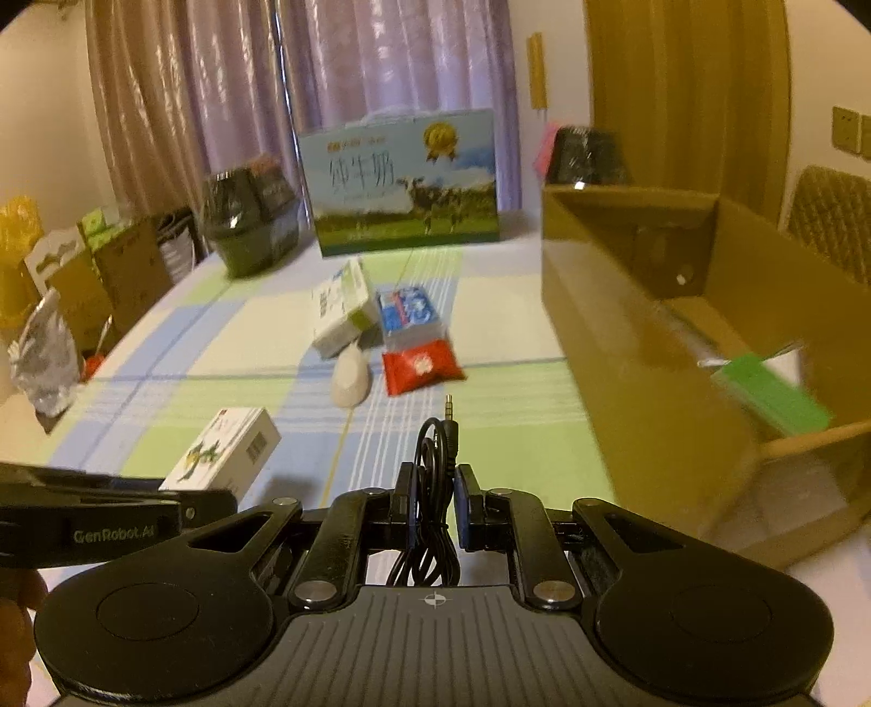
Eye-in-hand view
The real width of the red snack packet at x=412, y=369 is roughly 3.4 cm.
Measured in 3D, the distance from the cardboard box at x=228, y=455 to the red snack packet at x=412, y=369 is 17.2 cm.
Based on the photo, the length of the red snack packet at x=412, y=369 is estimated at 6.0 cm.
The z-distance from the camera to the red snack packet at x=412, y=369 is 33.3 cm.
